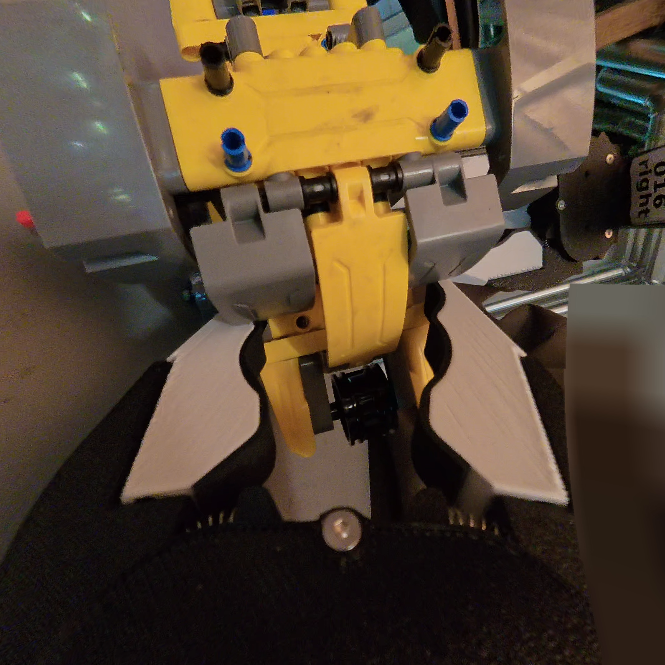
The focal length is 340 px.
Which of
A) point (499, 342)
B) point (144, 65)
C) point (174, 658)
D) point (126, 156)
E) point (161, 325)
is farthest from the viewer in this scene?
point (144, 65)

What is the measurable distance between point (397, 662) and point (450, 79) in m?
0.110

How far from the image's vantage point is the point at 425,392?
0.079 metres

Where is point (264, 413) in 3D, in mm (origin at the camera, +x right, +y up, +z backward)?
(-15, -18, -77)

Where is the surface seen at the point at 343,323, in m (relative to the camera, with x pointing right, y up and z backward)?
(0.003, 0.003, -0.097)

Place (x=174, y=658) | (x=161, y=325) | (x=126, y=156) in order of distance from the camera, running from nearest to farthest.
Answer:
(x=174, y=658), (x=126, y=156), (x=161, y=325)

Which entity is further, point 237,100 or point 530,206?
point 530,206

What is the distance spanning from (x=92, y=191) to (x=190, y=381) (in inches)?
1.80

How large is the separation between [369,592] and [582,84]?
11.3 centimetres

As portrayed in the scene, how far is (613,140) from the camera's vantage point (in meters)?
2.905

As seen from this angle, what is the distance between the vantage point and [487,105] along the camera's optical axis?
0.260 feet

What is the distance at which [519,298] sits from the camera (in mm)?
3019

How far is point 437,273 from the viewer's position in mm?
97

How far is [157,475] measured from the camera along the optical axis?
2.61 inches

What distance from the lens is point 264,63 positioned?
0.247ft

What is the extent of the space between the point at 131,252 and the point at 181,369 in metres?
0.031

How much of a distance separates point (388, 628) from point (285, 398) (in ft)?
0.264

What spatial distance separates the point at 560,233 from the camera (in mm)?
191

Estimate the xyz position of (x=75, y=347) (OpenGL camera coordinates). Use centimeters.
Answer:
(-8.4, -0.5, -11.5)

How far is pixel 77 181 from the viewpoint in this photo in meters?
0.066

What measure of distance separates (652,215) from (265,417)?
23.8 centimetres

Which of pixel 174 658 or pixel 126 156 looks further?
pixel 126 156

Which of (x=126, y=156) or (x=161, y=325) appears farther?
(x=161, y=325)
